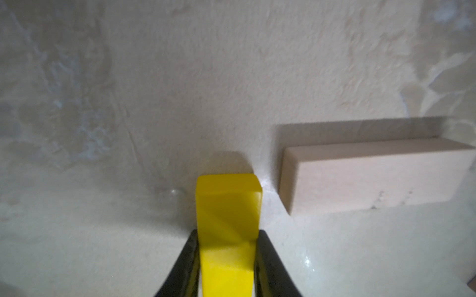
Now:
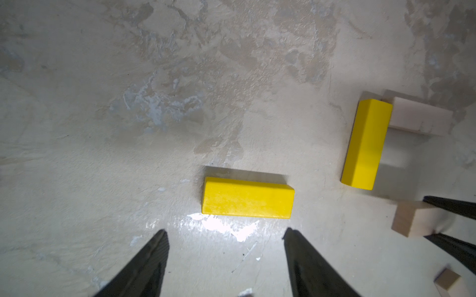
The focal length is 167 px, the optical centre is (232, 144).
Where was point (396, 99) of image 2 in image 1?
[301, 167]
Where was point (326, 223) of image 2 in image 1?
out of view
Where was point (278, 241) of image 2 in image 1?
out of view
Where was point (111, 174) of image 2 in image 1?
out of view
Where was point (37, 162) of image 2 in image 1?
out of view
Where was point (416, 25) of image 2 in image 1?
out of view
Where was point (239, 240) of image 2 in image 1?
out of view
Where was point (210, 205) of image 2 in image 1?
out of view
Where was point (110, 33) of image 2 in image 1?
out of view
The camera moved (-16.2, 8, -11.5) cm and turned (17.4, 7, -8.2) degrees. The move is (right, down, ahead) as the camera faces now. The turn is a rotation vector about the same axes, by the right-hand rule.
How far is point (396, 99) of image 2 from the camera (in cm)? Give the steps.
Match in image 1: (301, 167)
Lens distortion: small
Corrected for the turn = (301, 167) rotated by (-17.4, -7, 8.2) degrees = (276, 230)
Shift in y = 230 - 99 = 131 px
Pixels from centre = 230 - 144 = 86 px
Depth = (focal length * move down - pixels from centre * move ahead) / shift = (167 * 8 - 86 * (-11.5)) / 131 = (1336 - (-989)) / 131 = 2325 / 131 = 17.7 cm
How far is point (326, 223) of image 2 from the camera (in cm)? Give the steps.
Match in image 1: out of view, so can't triangulate
Depth: about 19.9 cm
